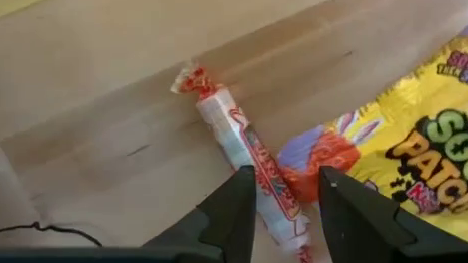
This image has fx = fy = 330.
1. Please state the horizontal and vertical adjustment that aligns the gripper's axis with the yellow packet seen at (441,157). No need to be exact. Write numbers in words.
Right five centimetres, up one centimetre
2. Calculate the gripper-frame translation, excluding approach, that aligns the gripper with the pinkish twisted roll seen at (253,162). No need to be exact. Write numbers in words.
Left one centimetre, up one centimetre
